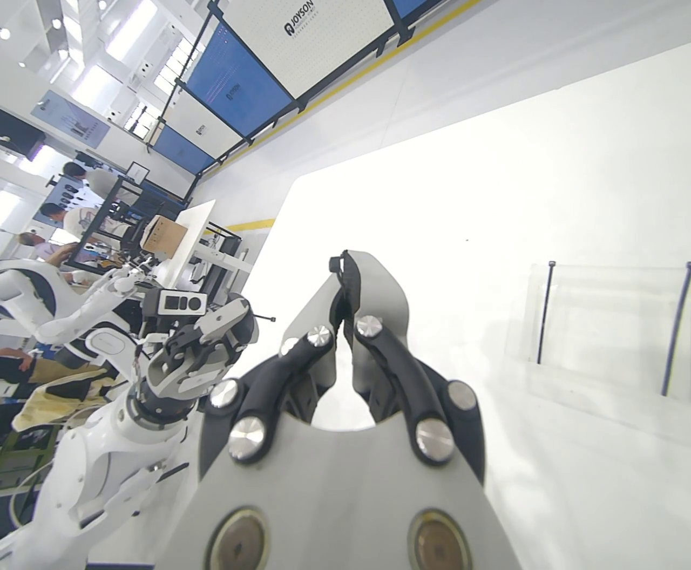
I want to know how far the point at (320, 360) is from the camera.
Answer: ~0.08 meters
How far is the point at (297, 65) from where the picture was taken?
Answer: ~2.30 meters
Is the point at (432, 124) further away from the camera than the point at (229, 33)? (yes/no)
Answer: No
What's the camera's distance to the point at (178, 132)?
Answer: ~3.57 meters
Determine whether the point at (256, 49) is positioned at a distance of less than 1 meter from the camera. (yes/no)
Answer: No
